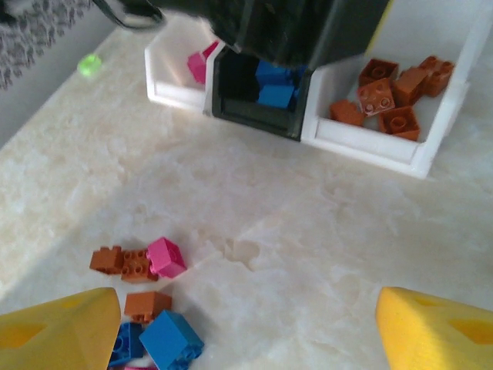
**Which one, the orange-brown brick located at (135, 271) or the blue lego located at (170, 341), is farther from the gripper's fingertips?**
The orange-brown brick.

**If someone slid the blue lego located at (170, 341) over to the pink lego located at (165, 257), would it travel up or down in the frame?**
Up.

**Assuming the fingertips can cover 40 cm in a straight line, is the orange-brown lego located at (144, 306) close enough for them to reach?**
Yep.

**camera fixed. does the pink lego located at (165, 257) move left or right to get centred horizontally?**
Right.

